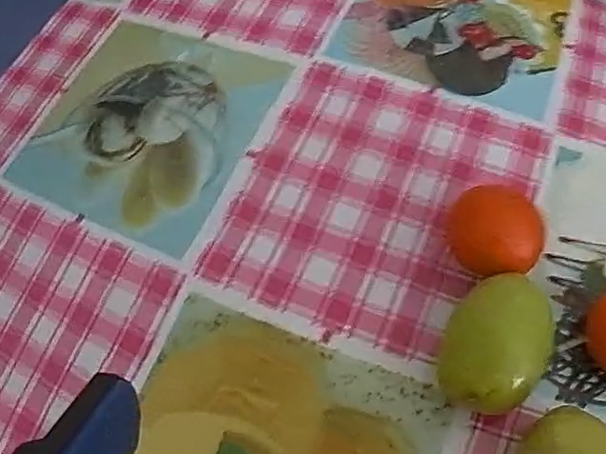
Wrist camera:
Prompt: will need to grip the green fruit at pixel (x=496, y=345), how wide is it
Report lengths in centimeters.
Response: 3.7 centimetres

Prompt: Report the depth value at the small orange at pixel (x=496, y=229). Report lengths in centimeters.
Response: 21.2 centimetres

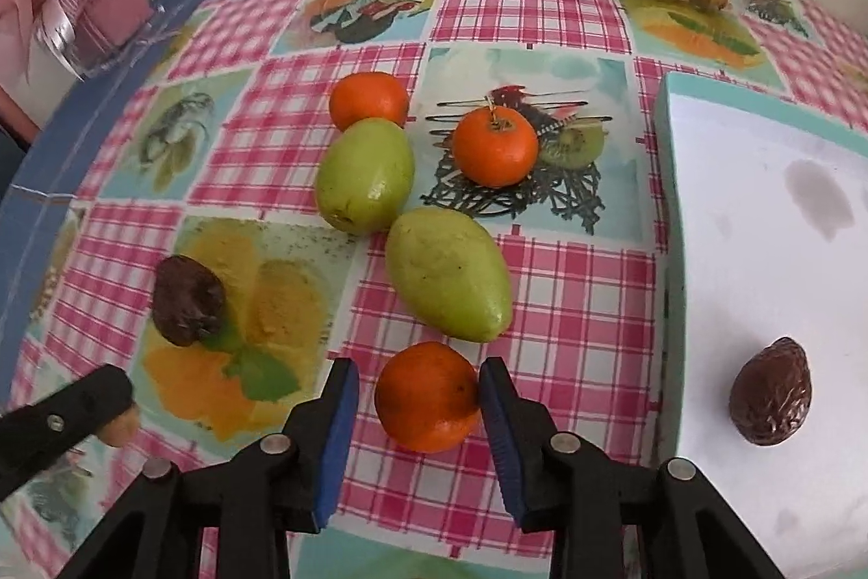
Prompt: will need to grip the small orange fruit at pixel (x=494, y=144), how wide is it
Report lengths in centimeters.
Response: 3.6 centimetres

Prompt: Report the depth value at the dark brown round fruit at pixel (x=188, y=291). Report lengths in centimeters.
Response: 15.0 centimetres

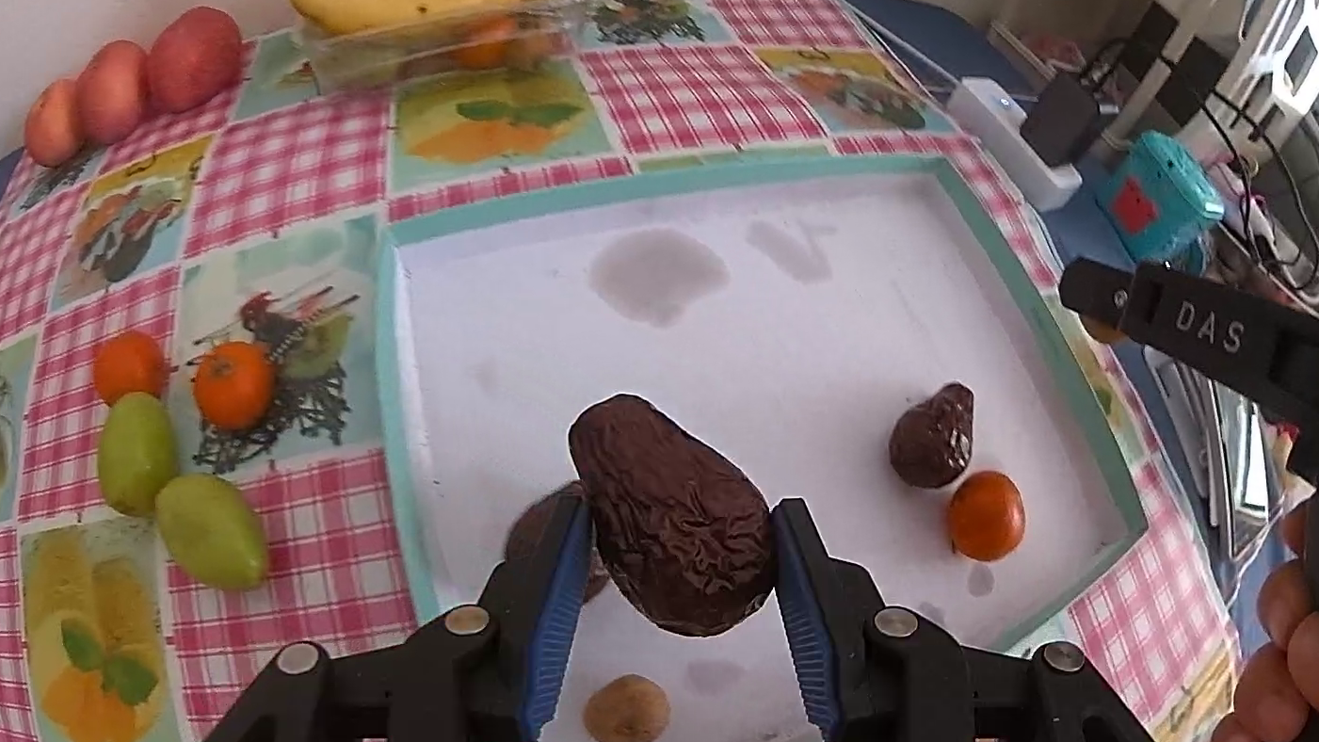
Prompt: will need to grip the dark brown wrinkled avocado at pixel (x=682, y=522), how wide is it
Report lengths in centimeters.
Response: 3.4 centimetres

Prompt: Report the depth value at the dark brown wrinkled avocado at pixel (x=682, y=522). Report lengths in centimeters.
Response: 10.6 centimetres

